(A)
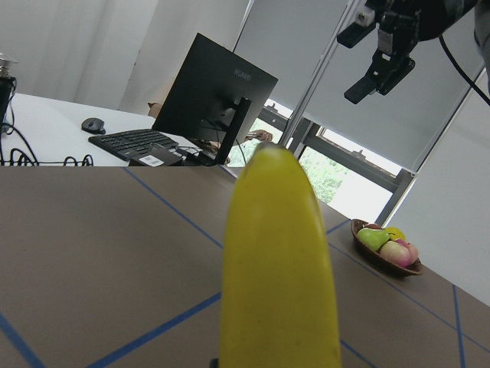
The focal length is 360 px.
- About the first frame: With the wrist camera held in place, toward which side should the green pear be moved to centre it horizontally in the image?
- Left.
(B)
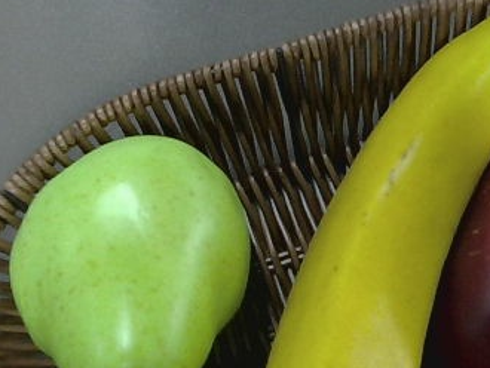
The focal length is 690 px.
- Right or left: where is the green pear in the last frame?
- Left.
